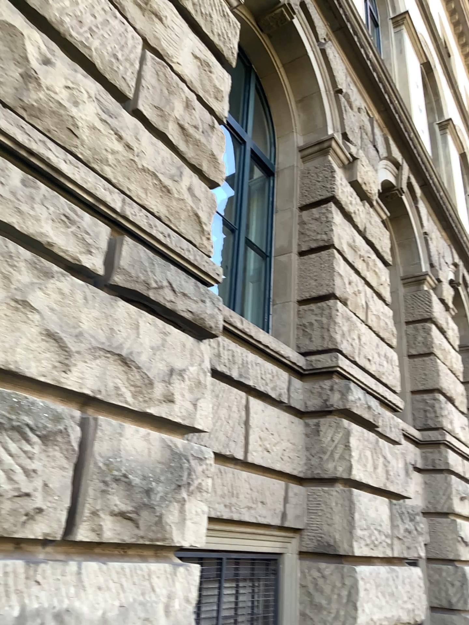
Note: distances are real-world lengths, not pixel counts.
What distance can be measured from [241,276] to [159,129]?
1.85 meters

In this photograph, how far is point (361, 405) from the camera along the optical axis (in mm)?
4711

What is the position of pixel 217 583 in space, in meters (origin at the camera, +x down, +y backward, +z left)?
(1.84, -3.45, 0.11)

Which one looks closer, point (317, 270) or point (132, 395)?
point (132, 395)

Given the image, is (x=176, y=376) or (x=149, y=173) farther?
(x=149, y=173)

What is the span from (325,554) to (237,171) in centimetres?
321

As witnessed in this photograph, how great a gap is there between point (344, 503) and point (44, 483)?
256cm

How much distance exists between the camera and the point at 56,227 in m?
2.05

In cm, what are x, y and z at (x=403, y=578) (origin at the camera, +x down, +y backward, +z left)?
(227, -432, -141)

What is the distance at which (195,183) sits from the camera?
3137mm

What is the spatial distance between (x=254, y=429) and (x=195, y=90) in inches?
91.0

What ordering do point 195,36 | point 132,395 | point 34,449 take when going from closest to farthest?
point 34,449, point 132,395, point 195,36

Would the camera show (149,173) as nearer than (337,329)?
Yes

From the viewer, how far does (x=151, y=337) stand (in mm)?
2408

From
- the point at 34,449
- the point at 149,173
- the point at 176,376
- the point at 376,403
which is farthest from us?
the point at 376,403

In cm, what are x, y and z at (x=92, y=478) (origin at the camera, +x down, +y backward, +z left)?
(64, -193, 52)

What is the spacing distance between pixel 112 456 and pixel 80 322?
0.54m

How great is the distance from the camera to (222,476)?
3303 millimetres

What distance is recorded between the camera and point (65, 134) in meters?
2.24

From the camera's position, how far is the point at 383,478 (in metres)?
4.89

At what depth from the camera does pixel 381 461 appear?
4.88 meters

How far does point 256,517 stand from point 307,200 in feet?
9.46

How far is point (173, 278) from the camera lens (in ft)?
8.82
